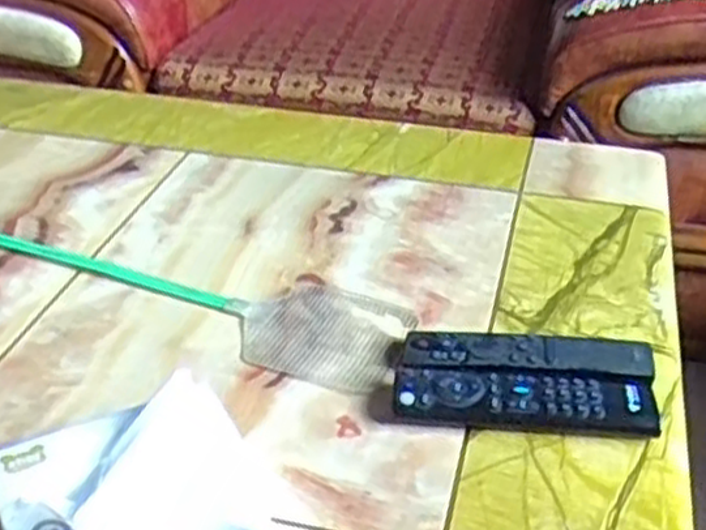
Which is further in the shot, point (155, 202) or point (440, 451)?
point (155, 202)

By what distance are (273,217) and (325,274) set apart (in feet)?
0.344

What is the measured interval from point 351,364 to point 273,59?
796 mm

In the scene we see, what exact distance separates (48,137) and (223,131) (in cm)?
17.2

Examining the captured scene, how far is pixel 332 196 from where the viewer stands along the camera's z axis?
2.669 ft

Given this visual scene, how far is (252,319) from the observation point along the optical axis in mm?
656

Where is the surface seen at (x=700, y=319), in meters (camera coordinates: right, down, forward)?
(0.505, 0.079, 1.325)

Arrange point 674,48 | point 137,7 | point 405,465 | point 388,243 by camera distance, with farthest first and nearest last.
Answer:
point 137,7 → point 674,48 → point 388,243 → point 405,465

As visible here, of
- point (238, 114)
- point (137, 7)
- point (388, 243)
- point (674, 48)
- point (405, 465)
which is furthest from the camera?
point (137, 7)

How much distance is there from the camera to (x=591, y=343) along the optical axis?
23.96 inches

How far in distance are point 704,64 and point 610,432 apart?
0.737 meters

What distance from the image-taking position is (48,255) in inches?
28.42

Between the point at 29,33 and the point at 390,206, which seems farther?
the point at 29,33

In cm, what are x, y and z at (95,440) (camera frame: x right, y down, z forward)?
(-12.8, 8.7, 45.4)

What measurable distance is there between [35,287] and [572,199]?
46.7 cm

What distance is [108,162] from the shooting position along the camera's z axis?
87.5 centimetres

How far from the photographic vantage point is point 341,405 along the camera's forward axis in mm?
580

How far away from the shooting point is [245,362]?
2.017 feet

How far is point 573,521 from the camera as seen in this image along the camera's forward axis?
0.503m

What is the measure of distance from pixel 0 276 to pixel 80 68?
0.716 metres

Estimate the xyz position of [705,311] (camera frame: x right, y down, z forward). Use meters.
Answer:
(0.507, 0.067, 1.310)

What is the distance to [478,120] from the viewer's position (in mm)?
1259

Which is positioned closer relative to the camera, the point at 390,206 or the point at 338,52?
the point at 390,206
